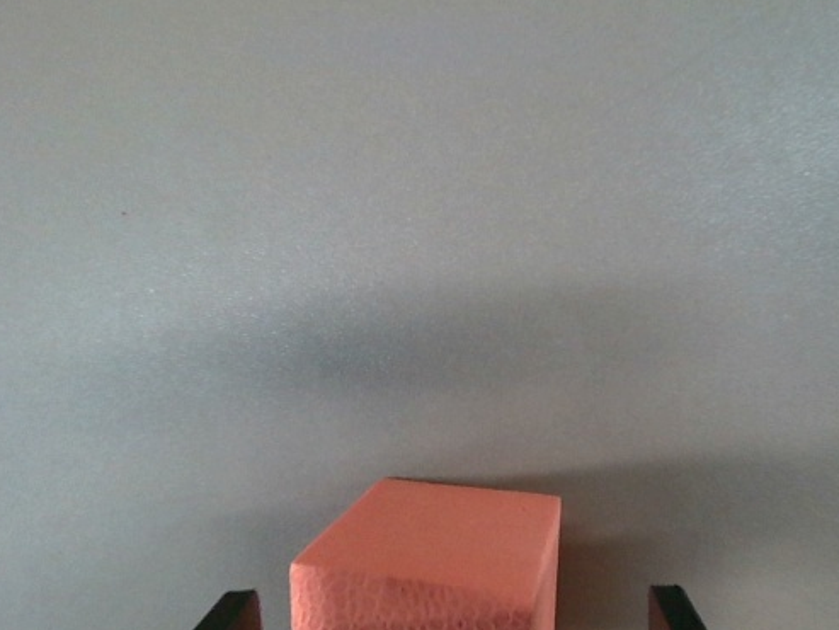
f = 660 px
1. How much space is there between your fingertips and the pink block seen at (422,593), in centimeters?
1.6 cm
